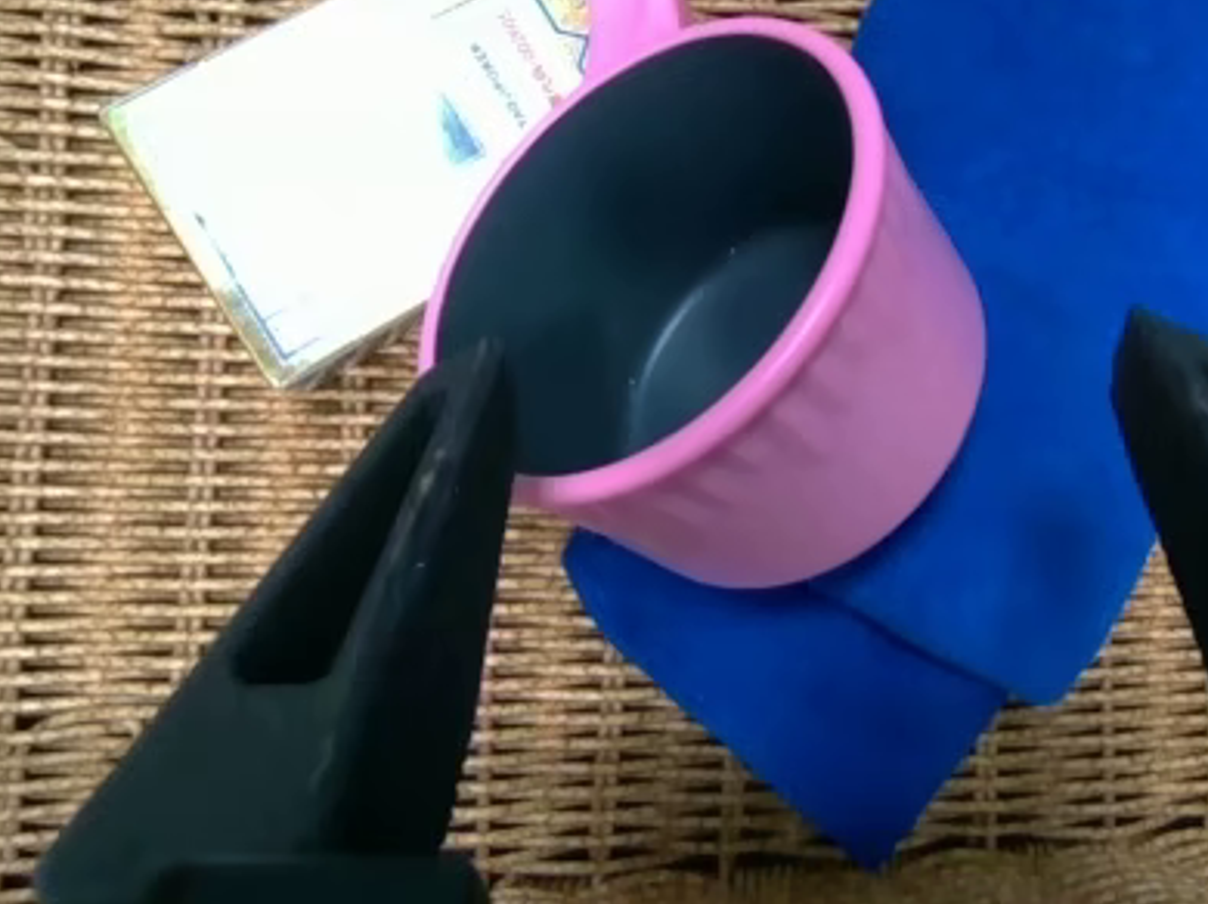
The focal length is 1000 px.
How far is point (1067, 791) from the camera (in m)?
0.233
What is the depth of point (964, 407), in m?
0.165
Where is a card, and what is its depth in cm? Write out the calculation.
Pixel: (336, 153)
Edge pixels: (189, 253), (585, 60)
Span in the image = √((585 - 189)² + (253 - 60)²) = 441 px
Actual span ≈ 8.5 cm
Distance from the camera = focal length · actual span / span in the image = 1000 · 8.5 / 441 = 19.3 cm
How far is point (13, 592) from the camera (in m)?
0.194
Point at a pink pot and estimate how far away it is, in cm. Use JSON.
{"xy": [723, 301], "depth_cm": 18.1}
